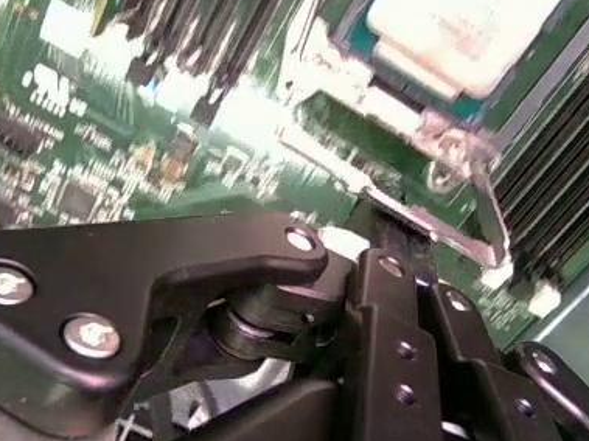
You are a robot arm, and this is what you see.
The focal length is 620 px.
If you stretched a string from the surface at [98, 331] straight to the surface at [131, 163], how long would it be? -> 14.5 centimetres
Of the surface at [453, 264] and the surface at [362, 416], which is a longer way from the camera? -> The surface at [453, 264]
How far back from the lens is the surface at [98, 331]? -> 7.2 centimetres
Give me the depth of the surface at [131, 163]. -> 21.1 centimetres
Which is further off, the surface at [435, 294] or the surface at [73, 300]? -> The surface at [435, 294]
